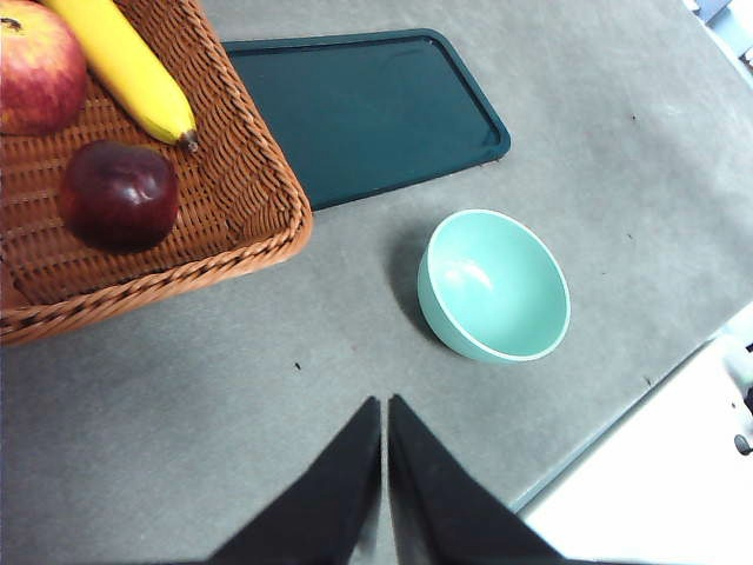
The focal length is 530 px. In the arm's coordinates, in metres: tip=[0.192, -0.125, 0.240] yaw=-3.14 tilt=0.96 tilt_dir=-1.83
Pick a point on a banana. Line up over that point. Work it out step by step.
Banana: pixel (127, 70)
Going straight down, the gripper lands at: (248, 534)
Error right in the picture ~ -0.121 m
Error up in the picture ~ 0.256 m
Picture right, in the arm's axes = (cos(yaw), sin(yaw)) = (cos(-3.14), sin(-3.14)) = (-1.000, -0.002)
Picture up, in the arm's axes = (-sin(yaw), cos(yaw)) = (0.002, -1.000)
Move = error right * picture right + error up * picture up = -0.121 * (-1.000, -0.002) + 0.256 * (0.002, -1.000) = (0.122, -0.256) m
New position = tip + move = (0.192, -0.125) + (0.122, -0.256) = (0.314, -0.381) m
Length of the move = sqrt(0.122**2 + (-0.256)**2) = 0.284 m
Lined up before the move (within 0.02 m)? 0.284 >= 0.02, so no
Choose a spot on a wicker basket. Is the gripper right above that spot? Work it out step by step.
Wicker basket: pixel (254, 177)
Going straight down, the gripper lands at: (248, 534)
Error right in the picture ~ -0.033 m
Error up in the picture ~ 0.205 m
Picture right, in the arm's axes = (cos(yaw), sin(yaw)) = (cos(-3.14), sin(-3.14)) = (-1.000, -0.002)
Picture up, in the arm's axes = (-sin(yaw), cos(yaw)) = (0.002, -1.000)
Move = error right * picture right + error up * picture up = -0.033 * (-1.000, -0.002) + 0.205 * (0.002, -1.000) = (0.033, -0.205) m
New position = tip + move = (0.192, -0.125) + (0.033, -0.205) = (0.225, -0.330) m
Length of the move = sqrt(0.033**2 + (-0.205)**2) = 0.208 m
Lined up (within 0.02 m)? 0.208 >= 0.02, so no
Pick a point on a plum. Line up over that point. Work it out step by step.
Plum: pixel (118, 194)
Going straight down, the gripper lands at: (248, 534)
Error right in the picture ~ -0.099 m
Error up in the picture ~ 0.147 m
Picture right, in the arm's axes = (cos(yaw), sin(yaw)) = (cos(-3.14), sin(-3.14)) = (-1.000, -0.002)
Picture up, in the arm's axes = (-sin(yaw), cos(yaw)) = (0.002, -1.000)
Move = error right * picture right + error up * picture up = -0.099 * (-1.000, -0.002) + 0.147 * (0.002, -1.000) = (0.099, -0.147) m
New position = tip + move = (0.192, -0.125) + (0.099, -0.147) = (0.291, -0.272) m
Length of the move = sqrt(0.099**2 + (-0.147)**2) = 0.177 m
Lined up before the move (within 0.02 m)? 0.177 >= 0.02, so no
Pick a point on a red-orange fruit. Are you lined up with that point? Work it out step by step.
Red-orange fruit: pixel (39, 66)
Going straight down, the gripper lands at: (248, 534)
Error right in the picture ~ -0.156 m
Error up in the picture ~ 0.216 m
Picture right, in the arm's axes = (cos(yaw), sin(yaw)) = (cos(-3.14), sin(-3.14)) = (-1.000, -0.002)
Picture up, in the arm's axes = (-sin(yaw), cos(yaw)) = (0.002, -1.000)
Move = error right * picture right + error up * picture up = -0.156 * (-1.000, -0.002) + 0.216 * (0.002, -1.000) = (0.156, -0.216) m
New position = tip + move = (0.192, -0.125) + (0.156, -0.216) = (0.348, -0.341) m
Length of the move = sqrt(0.156**2 + (-0.216)**2) = 0.266 m
Lined up (within 0.02 m)? 0.266 >= 0.02, so no
